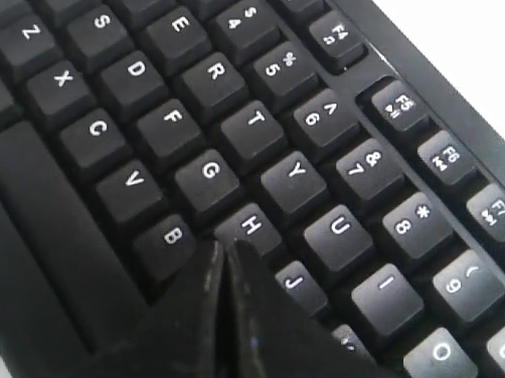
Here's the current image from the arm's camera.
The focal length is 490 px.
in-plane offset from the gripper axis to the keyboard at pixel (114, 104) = Left by 1.2 inches, up by 1.6 inches.
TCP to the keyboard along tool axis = 1.5 inches.
